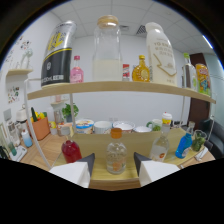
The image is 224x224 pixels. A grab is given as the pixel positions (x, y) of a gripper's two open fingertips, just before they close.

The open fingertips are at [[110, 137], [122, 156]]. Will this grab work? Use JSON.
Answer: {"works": true}

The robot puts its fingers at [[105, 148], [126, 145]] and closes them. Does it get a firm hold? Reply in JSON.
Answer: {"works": true}

